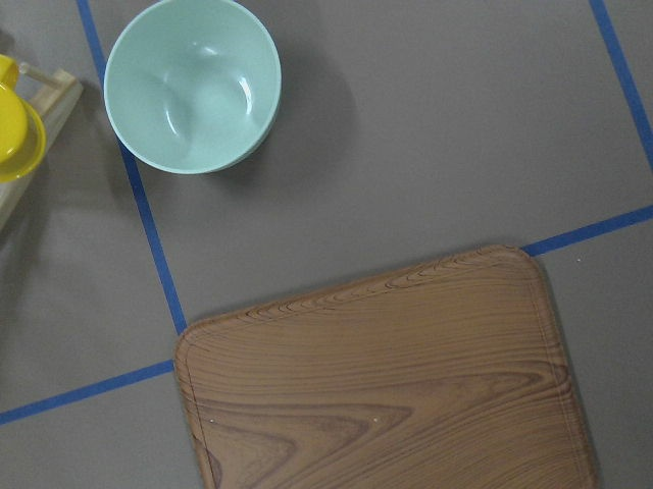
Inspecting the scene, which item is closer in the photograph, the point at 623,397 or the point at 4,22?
the point at 623,397

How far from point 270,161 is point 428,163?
0.13 metres

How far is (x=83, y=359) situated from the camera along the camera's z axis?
0.41 meters

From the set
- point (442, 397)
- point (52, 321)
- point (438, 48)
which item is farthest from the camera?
point (52, 321)

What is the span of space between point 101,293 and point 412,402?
0.27m

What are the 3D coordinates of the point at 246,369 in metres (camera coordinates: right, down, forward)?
(-0.064, 0.097, 0.377)

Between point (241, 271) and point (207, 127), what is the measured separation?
12.1 cm

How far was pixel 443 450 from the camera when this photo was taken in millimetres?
354

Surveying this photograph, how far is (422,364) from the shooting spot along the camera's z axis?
36.1 cm

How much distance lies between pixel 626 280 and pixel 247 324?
296 mm

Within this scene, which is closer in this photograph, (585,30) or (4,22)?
(585,30)

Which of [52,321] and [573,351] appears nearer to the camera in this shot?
[573,351]

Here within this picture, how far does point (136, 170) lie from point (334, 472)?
0.965 ft

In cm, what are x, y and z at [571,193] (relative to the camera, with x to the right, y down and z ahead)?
(19.0, -4.2, 36.9)

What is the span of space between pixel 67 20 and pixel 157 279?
0.24m

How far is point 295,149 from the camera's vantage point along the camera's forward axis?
39.3 centimetres

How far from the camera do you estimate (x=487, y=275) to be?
0.36 metres

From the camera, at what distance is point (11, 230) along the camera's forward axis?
1.364ft

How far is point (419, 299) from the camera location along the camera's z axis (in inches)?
14.36

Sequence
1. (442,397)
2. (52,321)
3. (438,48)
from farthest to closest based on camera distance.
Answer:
(52,321)
(438,48)
(442,397)

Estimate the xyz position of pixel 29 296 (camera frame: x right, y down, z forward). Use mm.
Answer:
(-260, 43, 412)

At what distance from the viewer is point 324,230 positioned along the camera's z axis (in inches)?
15.27

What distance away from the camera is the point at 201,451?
0.38 m
